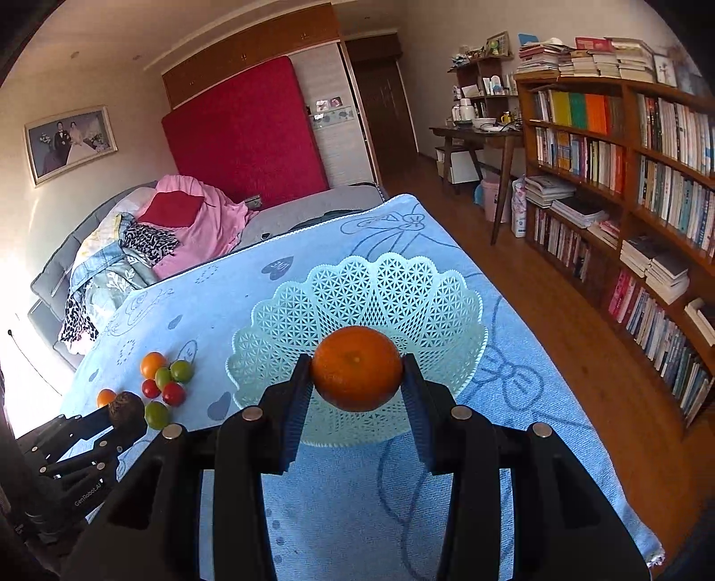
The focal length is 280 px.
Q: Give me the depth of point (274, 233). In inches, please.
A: About 66.1 in
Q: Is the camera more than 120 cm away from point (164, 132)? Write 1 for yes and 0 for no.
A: 1
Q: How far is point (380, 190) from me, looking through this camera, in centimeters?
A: About 205.9 cm
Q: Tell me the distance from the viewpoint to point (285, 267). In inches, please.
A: About 18.3 in
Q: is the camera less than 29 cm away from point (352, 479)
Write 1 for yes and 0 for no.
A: 1
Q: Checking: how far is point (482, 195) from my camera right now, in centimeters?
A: About 213.0 cm
